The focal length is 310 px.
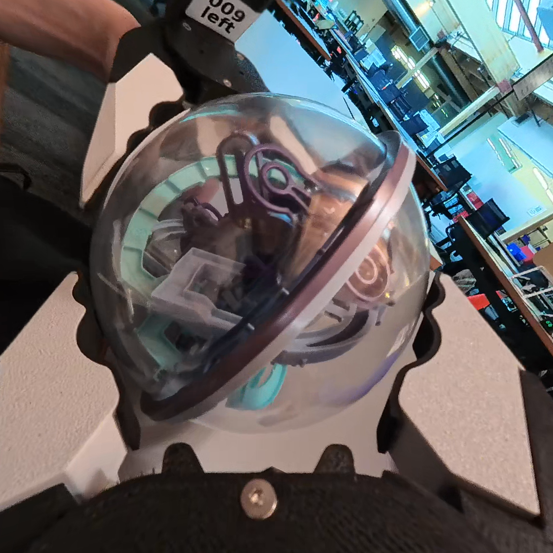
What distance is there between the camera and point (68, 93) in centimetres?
135.3

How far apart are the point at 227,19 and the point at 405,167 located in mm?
186

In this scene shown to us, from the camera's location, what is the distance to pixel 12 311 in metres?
0.213

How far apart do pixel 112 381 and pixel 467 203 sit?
233.40 inches

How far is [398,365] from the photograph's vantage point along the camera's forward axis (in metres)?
0.417

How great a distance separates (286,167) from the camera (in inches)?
3.91

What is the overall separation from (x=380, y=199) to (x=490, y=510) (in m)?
0.070

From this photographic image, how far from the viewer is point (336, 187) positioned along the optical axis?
0.315 ft

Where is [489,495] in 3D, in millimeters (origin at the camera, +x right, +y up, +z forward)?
(37, -39, 55)

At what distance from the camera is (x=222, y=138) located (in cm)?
10.3

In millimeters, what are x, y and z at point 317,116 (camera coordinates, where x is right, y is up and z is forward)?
(14, 54, 108)

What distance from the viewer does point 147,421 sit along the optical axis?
0.542ft

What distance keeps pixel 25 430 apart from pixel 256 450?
172mm

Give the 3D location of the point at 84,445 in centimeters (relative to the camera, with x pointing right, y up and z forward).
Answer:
(-3.8, -3.3, 5.7)

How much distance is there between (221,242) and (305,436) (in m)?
0.204

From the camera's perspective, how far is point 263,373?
0.092 metres

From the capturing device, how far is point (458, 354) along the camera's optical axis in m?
0.084

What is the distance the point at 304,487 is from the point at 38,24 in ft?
1.031
